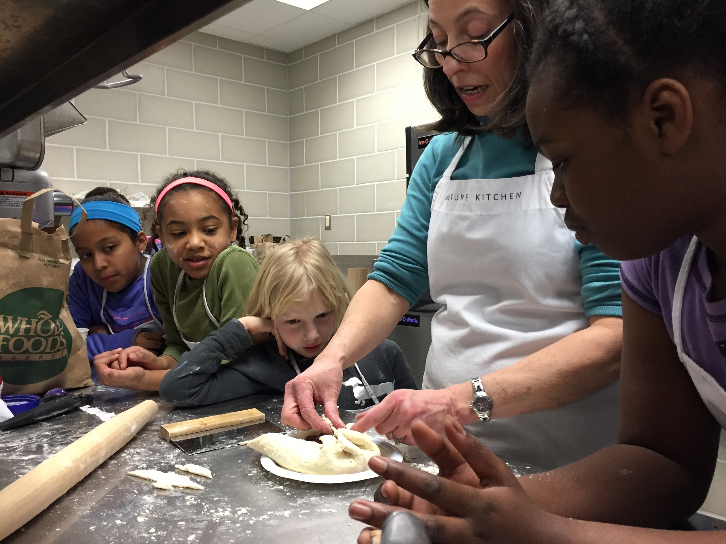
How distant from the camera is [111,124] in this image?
3029mm

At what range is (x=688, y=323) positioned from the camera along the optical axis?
59cm

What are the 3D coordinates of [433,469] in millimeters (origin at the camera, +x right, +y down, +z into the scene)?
(109, 307, 853)

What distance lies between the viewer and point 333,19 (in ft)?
10.6

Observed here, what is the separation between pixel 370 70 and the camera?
10.6 feet

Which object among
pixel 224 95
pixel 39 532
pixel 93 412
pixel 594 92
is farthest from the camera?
pixel 224 95

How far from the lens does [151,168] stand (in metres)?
3.17

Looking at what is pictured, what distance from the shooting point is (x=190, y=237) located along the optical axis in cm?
161

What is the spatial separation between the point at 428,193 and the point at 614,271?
17.5 inches

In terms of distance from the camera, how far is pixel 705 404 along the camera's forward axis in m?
0.64

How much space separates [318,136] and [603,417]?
9.63 ft

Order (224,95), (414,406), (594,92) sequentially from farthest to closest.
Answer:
(224,95)
(414,406)
(594,92)

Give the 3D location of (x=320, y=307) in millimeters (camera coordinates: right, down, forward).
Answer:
(-108, 91, 1405)

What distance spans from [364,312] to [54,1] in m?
0.80

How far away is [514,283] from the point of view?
101 centimetres

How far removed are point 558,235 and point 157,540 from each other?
783 mm

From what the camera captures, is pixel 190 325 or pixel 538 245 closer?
pixel 538 245

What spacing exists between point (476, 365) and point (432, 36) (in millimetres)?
636

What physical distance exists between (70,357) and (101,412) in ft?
0.90

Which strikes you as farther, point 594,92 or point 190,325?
point 190,325

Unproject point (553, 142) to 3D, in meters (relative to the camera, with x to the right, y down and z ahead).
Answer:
(0.17, -0.11, 0.49)

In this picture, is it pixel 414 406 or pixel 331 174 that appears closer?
pixel 414 406

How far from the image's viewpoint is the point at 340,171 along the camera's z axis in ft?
11.4
